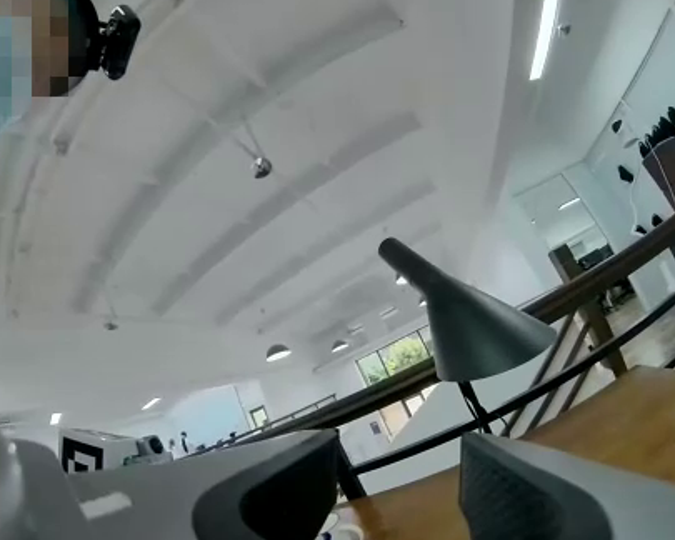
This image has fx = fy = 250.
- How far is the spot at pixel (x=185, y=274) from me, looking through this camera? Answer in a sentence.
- Relative to the camera, the spot at pixel (x=185, y=274) sits at a depth of 4261 mm.
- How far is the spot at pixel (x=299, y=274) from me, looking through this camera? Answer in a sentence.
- Relative to the camera, the spot at pixel (x=299, y=274) sits at a depth of 5372 mm.
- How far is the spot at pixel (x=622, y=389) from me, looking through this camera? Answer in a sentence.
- Relative to the camera, the spot at pixel (x=622, y=389) sits at a depth of 334 mm.
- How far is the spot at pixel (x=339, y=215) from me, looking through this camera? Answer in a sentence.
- Relative to the camera, the spot at pixel (x=339, y=215) sits at a depth of 4400 mm.
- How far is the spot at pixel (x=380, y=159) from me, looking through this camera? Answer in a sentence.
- Relative to the camera, the spot at pixel (x=380, y=159) sits at a depth of 3662 mm.
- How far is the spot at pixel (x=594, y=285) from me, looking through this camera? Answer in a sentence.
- Relative to the camera, the spot at pixel (x=594, y=285) sits at a depth of 490 mm.
